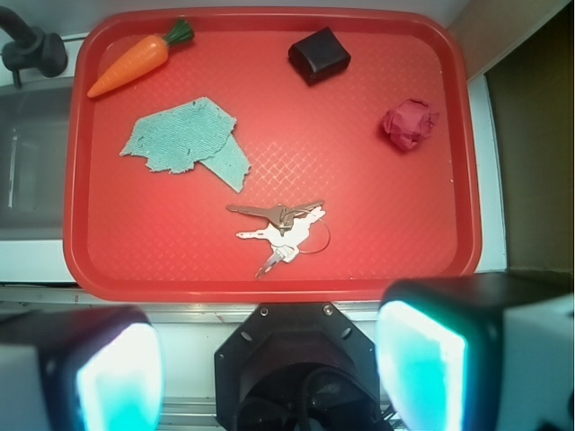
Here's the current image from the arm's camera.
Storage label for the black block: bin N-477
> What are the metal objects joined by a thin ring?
A bunch of keys
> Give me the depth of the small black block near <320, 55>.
about 29cm
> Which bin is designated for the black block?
Bin N-477
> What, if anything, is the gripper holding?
The gripper is not holding anything.
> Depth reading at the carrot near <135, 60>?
about 28cm
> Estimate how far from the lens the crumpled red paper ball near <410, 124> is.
about 28cm
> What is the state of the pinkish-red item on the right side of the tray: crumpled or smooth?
Crumpled
